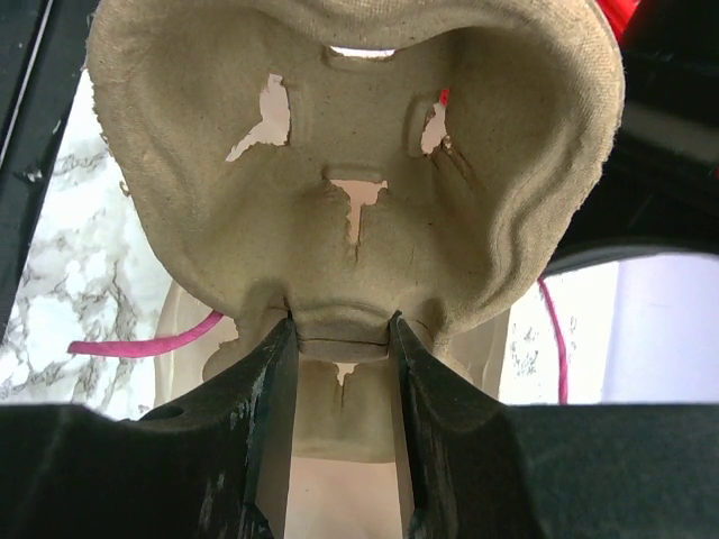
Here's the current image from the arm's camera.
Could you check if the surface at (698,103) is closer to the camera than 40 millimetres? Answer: Nope.
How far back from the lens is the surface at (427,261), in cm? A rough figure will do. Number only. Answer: 14
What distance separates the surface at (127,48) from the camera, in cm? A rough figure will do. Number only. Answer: 8
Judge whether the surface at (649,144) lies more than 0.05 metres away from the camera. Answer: Yep.
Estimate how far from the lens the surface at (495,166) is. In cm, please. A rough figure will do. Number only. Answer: 11
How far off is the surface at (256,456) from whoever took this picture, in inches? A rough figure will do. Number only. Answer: 3
